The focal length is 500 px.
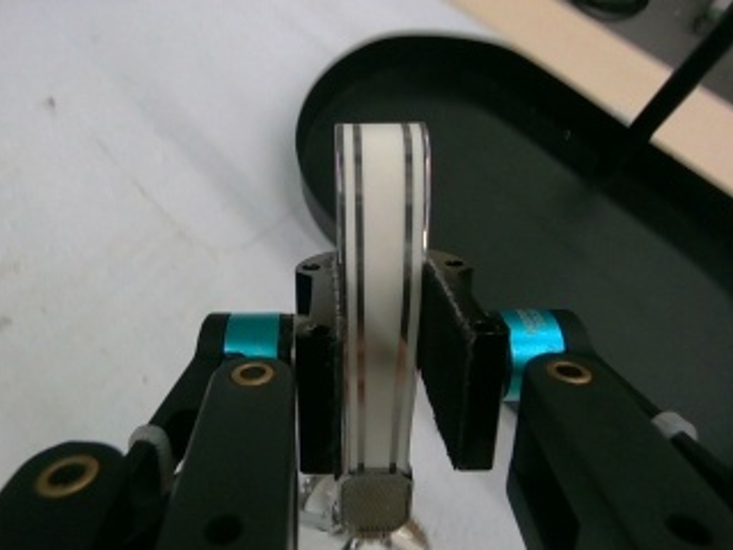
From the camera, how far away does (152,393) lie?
0.232m

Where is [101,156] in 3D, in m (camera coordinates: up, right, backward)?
(0.070, -0.158, -0.283)

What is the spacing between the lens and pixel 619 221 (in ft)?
0.938

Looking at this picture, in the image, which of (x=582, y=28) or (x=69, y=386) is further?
(x=582, y=28)

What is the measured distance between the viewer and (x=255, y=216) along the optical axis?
27.3 centimetres

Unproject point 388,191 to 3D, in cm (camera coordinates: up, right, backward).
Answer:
(1.4, 0.3, -8.6)

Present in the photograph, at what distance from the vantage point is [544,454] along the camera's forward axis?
66 mm

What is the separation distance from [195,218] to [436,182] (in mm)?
138

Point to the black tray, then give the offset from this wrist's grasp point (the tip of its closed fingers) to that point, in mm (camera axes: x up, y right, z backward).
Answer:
(644, 299), offset (-4, 144, -156)

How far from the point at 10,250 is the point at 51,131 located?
0.267 ft

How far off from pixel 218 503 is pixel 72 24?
0.386 m

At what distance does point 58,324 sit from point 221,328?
207mm

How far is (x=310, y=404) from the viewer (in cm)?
8.2

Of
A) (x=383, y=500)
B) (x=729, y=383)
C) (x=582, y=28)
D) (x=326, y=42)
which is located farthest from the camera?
(x=582, y=28)

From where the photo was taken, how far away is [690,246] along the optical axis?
0.282 meters

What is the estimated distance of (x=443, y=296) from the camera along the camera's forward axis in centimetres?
8.8

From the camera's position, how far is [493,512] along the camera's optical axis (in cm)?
22.4

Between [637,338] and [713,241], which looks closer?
[637,338]
